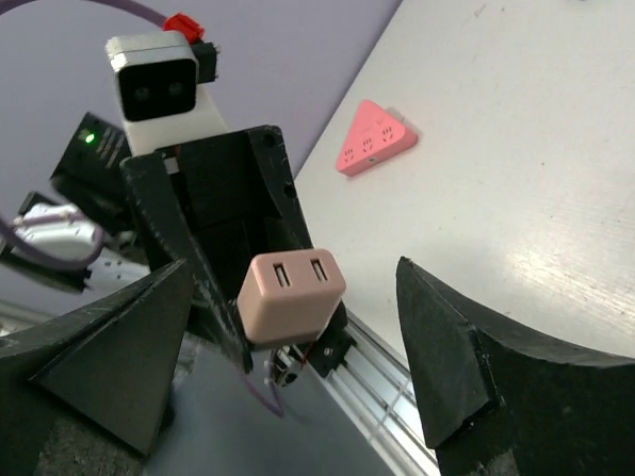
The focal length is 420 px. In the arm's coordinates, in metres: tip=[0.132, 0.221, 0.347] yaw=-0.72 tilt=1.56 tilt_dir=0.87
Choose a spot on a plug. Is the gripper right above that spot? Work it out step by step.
Plug: pixel (292, 290)
Going straight down, the gripper lands at: (626, 425)
Error right in the picture ≈ -0.019 m
Error up in the picture ≈ 0.006 m
Picture right, in the arm's axes = (cos(yaw), sin(yaw)) = (cos(-0.72), sin(-0.72)) = (0.752, -0.659)
Picture up, in the arm's axes = (-sin(yaw), cos(yaw)) = (0.659, 0.752)
Move = error right × picture right + error up × picture up = -0.019 × (0.752, -0.659) + 0.006 × (0.659, 0.752) = (-0.010, 0.017) m
New position = tip + move = (0.132, 0.221) + (-0.010, 0.017) = (0.122, 0.238) m
Distance to move = √((-0.010)² + 0.017²) = 0.01972 m
Lined up (within 0.02 m)? 0.01972 < 0.02, so yes
